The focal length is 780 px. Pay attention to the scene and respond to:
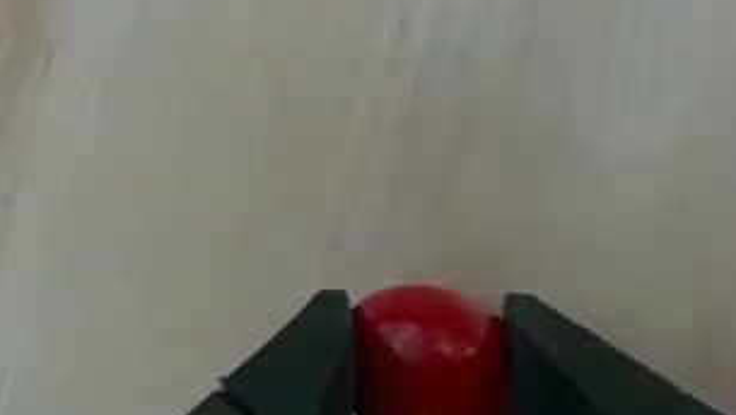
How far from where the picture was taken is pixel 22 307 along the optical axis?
0.122 meters

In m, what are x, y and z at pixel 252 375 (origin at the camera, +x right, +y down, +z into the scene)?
(-0.012, 0.017, 0.079)

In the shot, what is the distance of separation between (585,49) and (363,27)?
35 millimetres

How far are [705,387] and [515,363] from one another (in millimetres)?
48

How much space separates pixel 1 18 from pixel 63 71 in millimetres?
13

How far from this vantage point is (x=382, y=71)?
121 mm

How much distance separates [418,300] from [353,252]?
0.021 metres

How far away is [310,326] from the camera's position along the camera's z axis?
9.3 cm

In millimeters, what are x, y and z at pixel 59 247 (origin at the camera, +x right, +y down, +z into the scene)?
(-49, 6, 122)

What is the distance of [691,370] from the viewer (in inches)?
4.92

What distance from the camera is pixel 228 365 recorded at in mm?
123

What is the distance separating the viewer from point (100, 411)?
124mm

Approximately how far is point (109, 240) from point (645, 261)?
0.084 meters

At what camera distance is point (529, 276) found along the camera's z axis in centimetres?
12.3

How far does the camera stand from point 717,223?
0.123m

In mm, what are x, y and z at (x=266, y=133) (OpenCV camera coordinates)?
(-16, -11, 121)

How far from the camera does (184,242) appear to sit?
12.2 cm

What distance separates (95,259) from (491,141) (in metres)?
0.065
